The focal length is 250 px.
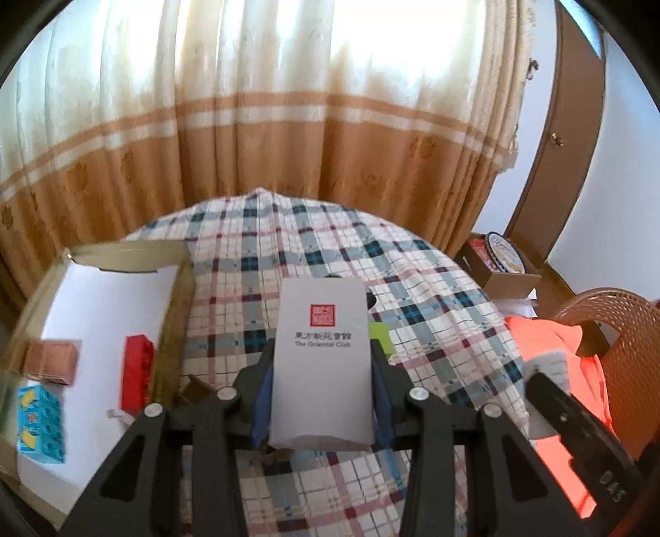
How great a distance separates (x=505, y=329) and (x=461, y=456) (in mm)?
167

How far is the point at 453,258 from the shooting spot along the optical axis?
95.1cm

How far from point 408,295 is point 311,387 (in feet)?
0.698

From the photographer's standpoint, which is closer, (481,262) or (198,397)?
(198,397)

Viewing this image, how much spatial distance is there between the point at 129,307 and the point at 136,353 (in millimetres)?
90

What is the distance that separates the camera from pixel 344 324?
10.7 cm

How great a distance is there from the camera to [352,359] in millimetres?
99

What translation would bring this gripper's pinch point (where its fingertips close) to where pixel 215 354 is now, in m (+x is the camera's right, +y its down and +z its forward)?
(-0.095, 0.028, 0.072)

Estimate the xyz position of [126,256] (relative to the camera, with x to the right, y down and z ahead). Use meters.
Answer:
(-0.230, -0.031, 0.230)

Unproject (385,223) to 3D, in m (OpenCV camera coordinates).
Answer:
(0.098, -0.092, 0.379)

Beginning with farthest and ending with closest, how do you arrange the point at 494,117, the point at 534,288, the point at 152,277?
the point at 534,288 → the point at 494,117 → the point at 152,277

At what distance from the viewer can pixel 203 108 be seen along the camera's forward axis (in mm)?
382

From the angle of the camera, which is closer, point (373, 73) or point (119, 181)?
point (119, 181)

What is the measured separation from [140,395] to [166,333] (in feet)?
0.168

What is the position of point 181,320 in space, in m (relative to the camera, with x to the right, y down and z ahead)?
(-0.126, 0.034, 0.198)

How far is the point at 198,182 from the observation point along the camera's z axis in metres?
0.496

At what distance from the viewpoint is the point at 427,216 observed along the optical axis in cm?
72.1

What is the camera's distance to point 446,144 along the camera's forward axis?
571 millimetres

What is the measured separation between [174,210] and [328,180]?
0.384m

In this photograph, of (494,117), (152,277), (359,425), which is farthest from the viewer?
(494,117)

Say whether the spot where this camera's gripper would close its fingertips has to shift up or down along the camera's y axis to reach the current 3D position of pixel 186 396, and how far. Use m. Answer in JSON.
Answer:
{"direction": "down", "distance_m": 0.052}

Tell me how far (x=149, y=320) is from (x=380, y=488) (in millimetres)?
248

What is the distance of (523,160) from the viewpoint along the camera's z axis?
783mm

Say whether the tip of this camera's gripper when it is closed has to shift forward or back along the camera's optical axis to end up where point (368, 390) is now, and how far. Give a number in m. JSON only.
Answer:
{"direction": "back", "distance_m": 0.038}

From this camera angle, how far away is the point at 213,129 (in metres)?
0.419

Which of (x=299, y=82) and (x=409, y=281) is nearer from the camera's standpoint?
(x=409, y=281)

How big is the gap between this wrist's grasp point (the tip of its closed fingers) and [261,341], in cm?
10.6
